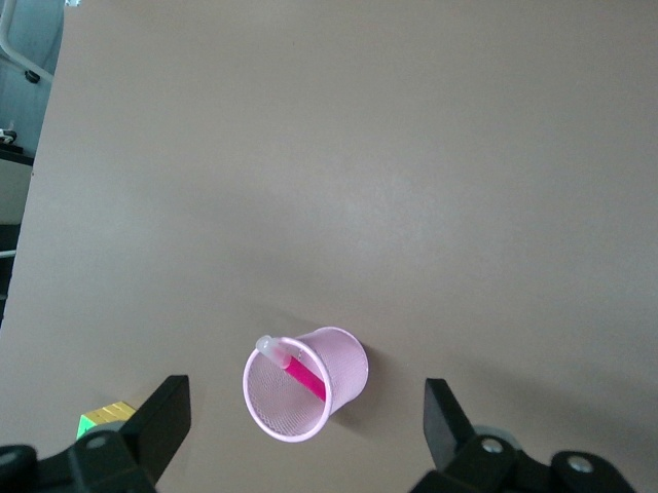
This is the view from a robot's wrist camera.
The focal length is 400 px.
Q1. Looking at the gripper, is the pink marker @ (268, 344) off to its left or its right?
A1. From what I can see, left.

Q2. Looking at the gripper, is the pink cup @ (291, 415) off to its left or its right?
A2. From what I can see, left.

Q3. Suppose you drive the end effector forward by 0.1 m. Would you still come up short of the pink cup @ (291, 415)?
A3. yes

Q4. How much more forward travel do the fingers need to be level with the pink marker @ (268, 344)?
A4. About 174 mm along the axis.

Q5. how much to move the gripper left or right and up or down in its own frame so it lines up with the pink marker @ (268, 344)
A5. Shift 44 mm to the left and 33 mm down.

